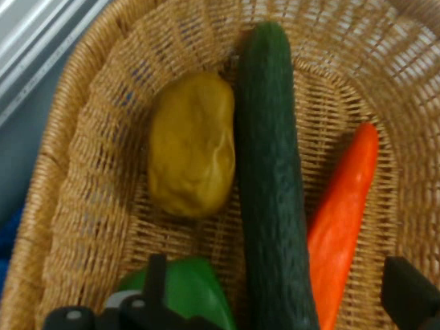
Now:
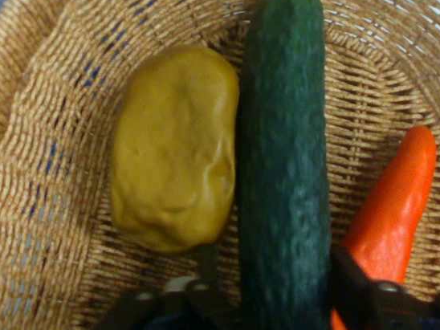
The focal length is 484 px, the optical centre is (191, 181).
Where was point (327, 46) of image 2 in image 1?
[296, 71]
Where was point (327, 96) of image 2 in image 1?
[298, 106]
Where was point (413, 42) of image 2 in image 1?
[358, 66]
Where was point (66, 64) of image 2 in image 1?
[110, 89]
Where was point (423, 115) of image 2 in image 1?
[369, 116]
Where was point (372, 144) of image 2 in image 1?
[333, 138]
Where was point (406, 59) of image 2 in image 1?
[354, 78]
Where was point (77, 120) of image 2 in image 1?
[117, 130]
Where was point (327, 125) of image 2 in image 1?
[300, 127]
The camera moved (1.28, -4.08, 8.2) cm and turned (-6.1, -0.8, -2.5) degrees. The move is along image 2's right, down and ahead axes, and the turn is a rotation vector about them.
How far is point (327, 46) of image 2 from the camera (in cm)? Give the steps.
Same point in image 1: (296, 71)
Lens distortion: small
Without the rotation = (296, 71) rotated by (6.1, 0.8, 2.5) degrees = (312, 20)
Disparity in y = 20 - 46 = -26 px
Pixels from centre = 20 - 181 = -161 px
Depth = (focal length · move down - pixels from centre · move ahead) / disparity = (484 · (-4.08) - (-161) · 8.2) / (-26) = (-1974.72 - (-1320.2)) / (-26) = -654.52 / (-26) = 25.2 cm
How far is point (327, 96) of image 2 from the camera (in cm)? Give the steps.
Same point in image 1: (298, 106)
Lens distortion: small
Without the rotation = (298, 106) rotated by (6.1, 0.8, 2.5) degrees = (312, 57)
Disparity in y = 57 - 96 = -39 px
Pixels from centre = 57 - 181 = -124 px
Depth = (focal length · move down - pixels from centre · move ahead) / disparity = (484 · (-4.08) - (-124) · 8.2) / (-39) = (-1974.72 - (-1016.8)) / (-39) = -957.92 / (-39) = 24.6 cm
